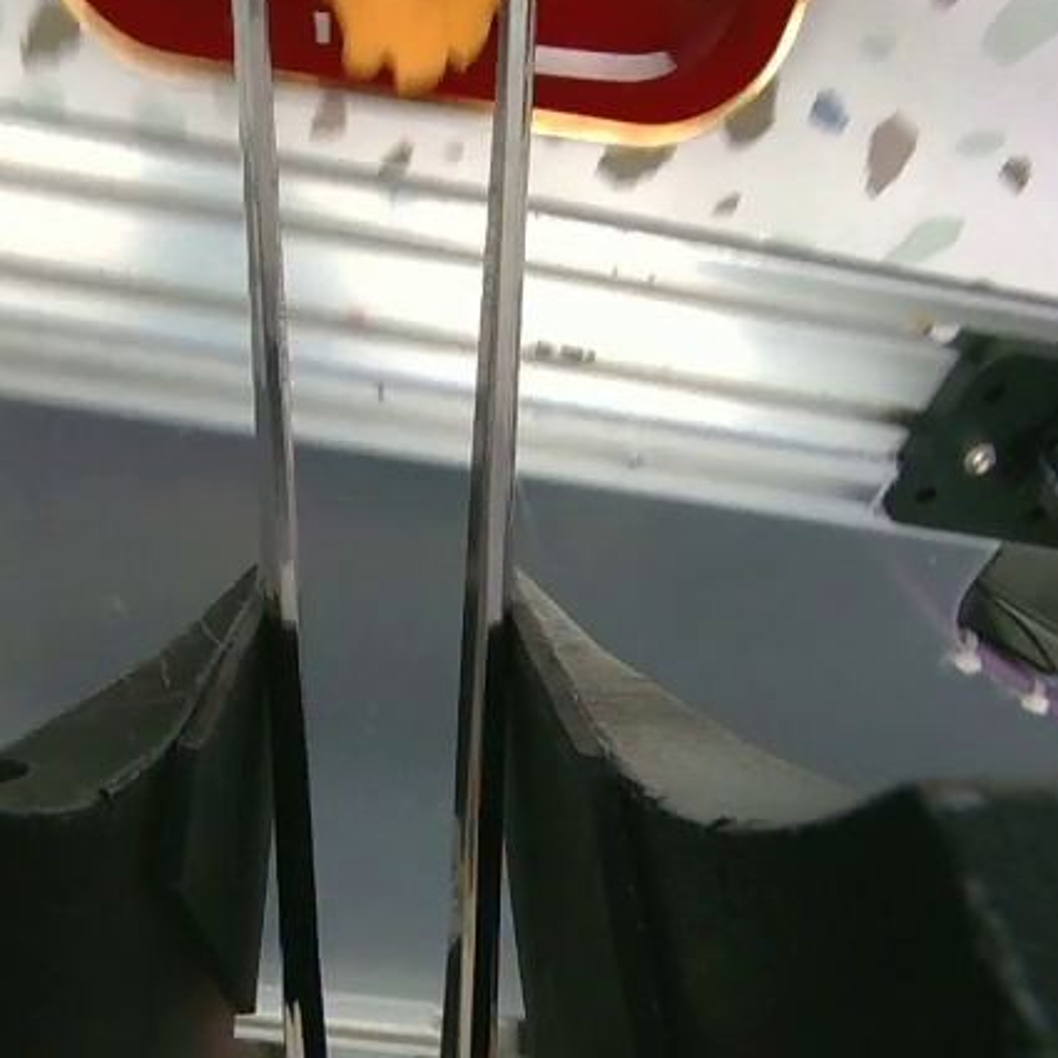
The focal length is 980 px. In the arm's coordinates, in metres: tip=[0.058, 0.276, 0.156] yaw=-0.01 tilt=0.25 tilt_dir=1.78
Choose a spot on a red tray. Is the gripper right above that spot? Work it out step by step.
Red tray: at (631, 1)
Going straight down, the gripper lands at: (423, 217)
Gap right in the image ≈ 0.047 m
Gap up in the image ≈ 0.056 m
Image right, in the arm's axes = (cos(yaw), sin(yaw)) = (cos(-0.01), sin(-0.01)) = (1.000, -0.010)
Image up, in the arm's axes = (-sin(yaw), cos(yaw)) = (0.010, 1.000)
Move = gap right × image right + gap up × image up = 0.047 × (1.000, -0.010) + 0.056 × (0.010, 1.000) = (0.048, 0.056) m
New position = tip + move = (0.058, 0.276) + (0.048, 0.056) = (0.106, 0.332) m
Distance to move = √(0.048² + 0.056²) = 0.074 m
Lined up (within 0.02 m)? 0.074 ≥ 0.02, so no
